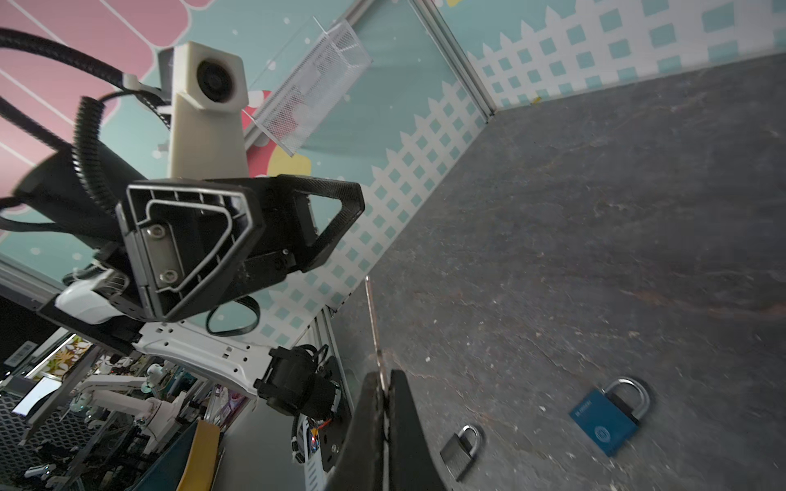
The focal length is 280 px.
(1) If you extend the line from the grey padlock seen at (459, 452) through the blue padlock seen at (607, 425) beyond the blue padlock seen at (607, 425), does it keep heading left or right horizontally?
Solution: Right
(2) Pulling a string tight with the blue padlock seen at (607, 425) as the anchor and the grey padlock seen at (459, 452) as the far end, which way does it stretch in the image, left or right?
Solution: Left
